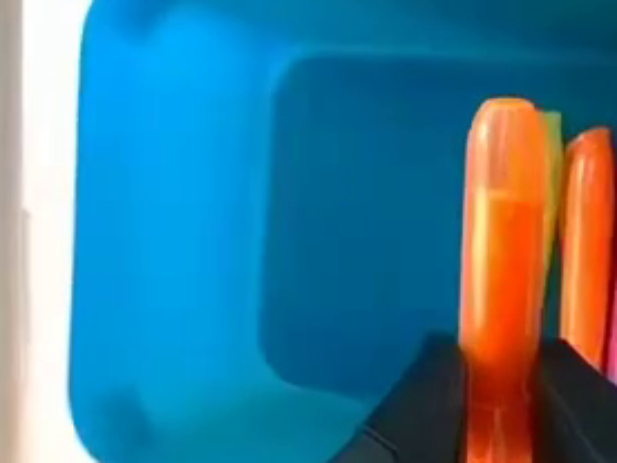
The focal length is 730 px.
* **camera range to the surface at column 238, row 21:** 20.2 centimetres
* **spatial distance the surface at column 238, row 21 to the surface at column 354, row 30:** 3.1 centimetres
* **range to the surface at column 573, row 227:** 17.0 centimetres
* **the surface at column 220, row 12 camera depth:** 19.7 centimetres
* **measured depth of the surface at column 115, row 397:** 20.5 centimetres
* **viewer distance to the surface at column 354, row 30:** 20.1 centimetres
